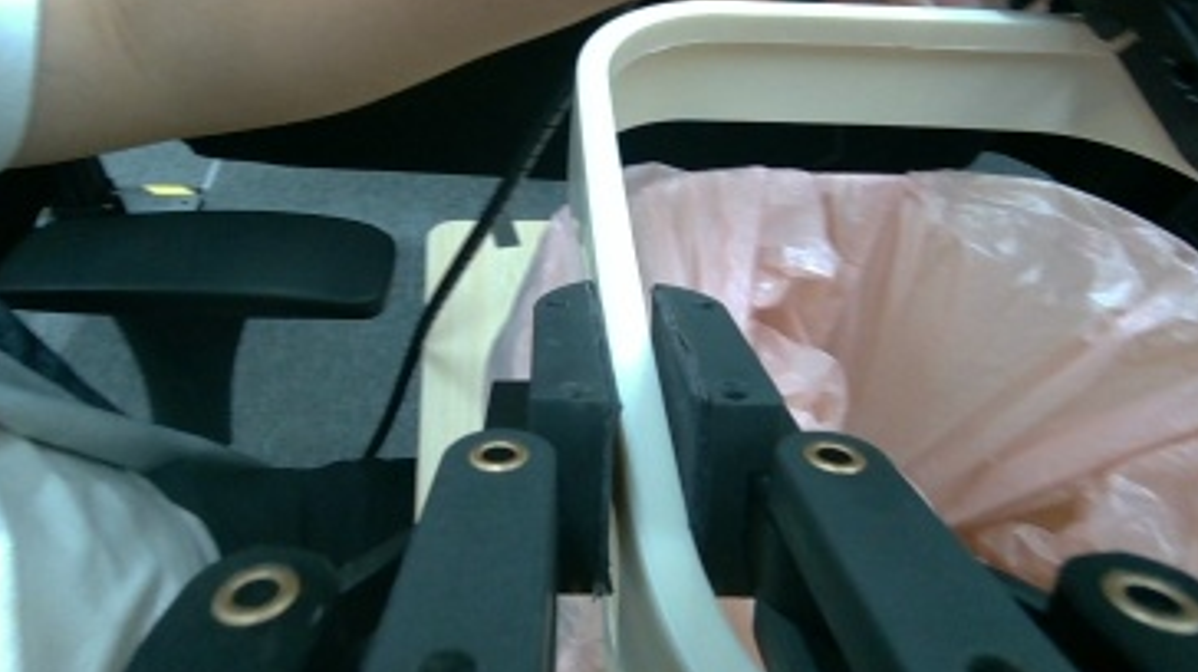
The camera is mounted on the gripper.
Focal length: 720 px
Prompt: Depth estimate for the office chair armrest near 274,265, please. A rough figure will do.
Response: 492 mm

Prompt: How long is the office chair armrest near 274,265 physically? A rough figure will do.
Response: 254 mm

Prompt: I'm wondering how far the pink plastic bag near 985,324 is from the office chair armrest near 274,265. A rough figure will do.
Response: 429 mm

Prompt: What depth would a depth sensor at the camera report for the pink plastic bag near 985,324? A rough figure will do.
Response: 214 mm

